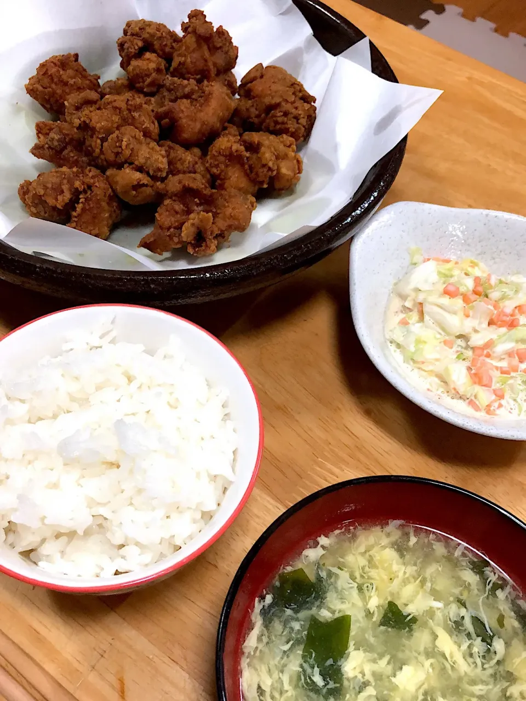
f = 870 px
For a two-finger grasp, how wide is the pile of fried chicken? (in centimeters) Leave out the unit.
15.9
For a two-finger grasp, how wide is the fried chicken piece at (196, 217)? (in centimeters) Leave out the unit.
4.3
Check the length of the fried chicken piece at (196, 217). (in centimeters) Leave out the unit.
6.5
